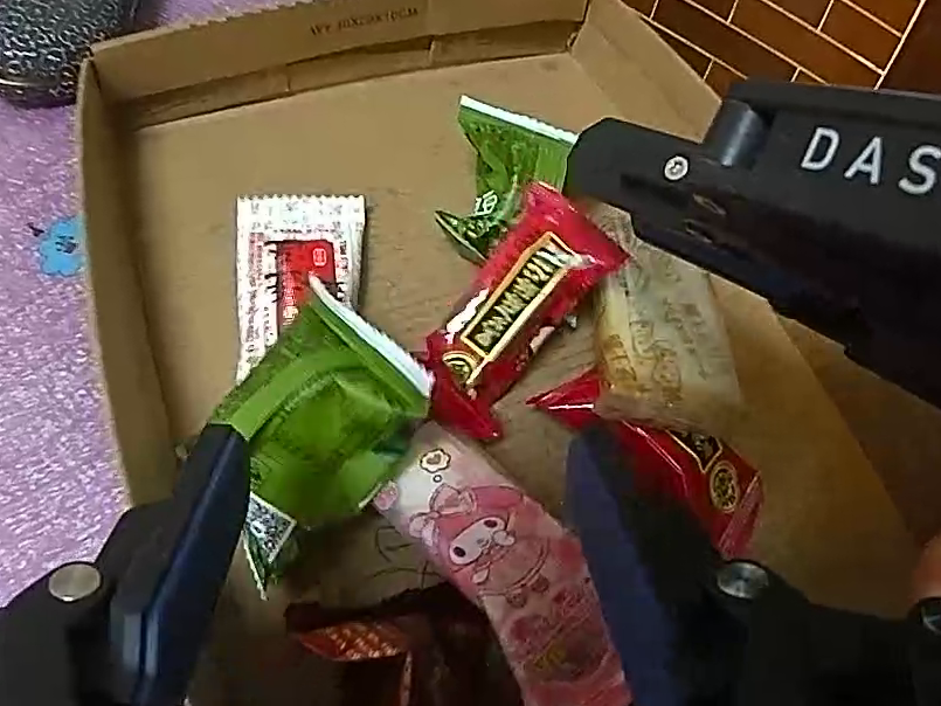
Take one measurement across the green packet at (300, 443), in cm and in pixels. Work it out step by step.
Physical size ≈ 4.0 cm
Endpoints: (231, 392), (372, 496)
Size in pixels = √((372 − 231)² + (496 − 392)²) = 175 px
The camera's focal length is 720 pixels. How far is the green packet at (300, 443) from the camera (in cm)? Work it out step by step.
Depth = focal length × physical size / size in pixels = 720 × 4.0 / 175 = 16.5 cm
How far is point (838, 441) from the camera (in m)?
0.20
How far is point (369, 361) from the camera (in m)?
0.16
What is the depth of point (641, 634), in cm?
7.4
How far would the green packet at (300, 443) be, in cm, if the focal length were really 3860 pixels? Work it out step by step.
Depth = focal length × physical size / size in pixels = 3860 × 4.0 / 175 = 88.2 cm
